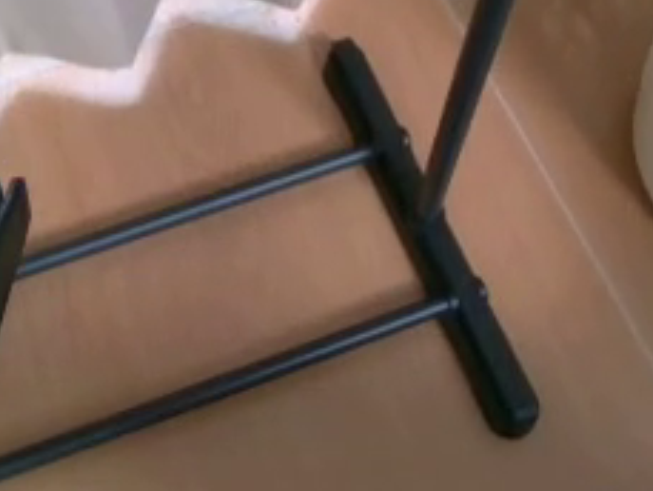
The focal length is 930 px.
What's the z-distance of the surface at [494, 212] from the camera in millimeters?
Answer: approx. 897 millimeters
What's the z-distance of the surface at [440, 238] from the camera in millimeters?
Answer: approx. 847 millimeters
What's the z-distance of the surface at [306, 423] from the camera in millimeters?
Answer: approx. 797 millimeters
What's the z-distance of the surface at [585, 246] from the camera in millimeters?
Answer: approx. 884 millimeters
What's the z-distance of the surface at [258, 132] from the camera in millimeters?
Answer: approx. 925 millimeters
